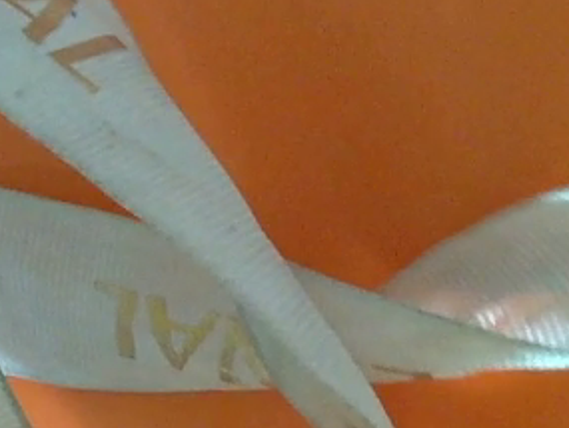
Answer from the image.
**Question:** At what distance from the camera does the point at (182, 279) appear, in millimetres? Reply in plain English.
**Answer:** Measured from the camera, the point at (182, 279) is 117 mm away.

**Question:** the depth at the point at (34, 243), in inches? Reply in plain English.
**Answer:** Relative to the camera, the point at (34, 243) sits at a depth of 5.3 in.

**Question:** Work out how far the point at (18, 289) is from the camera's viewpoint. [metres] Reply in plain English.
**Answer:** The point at (18, 289) appears at a camera distance of 0.136 m.

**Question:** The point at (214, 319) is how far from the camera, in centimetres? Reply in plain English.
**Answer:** The point at (214, 319) has a depth from the camera of 11.5 cm.

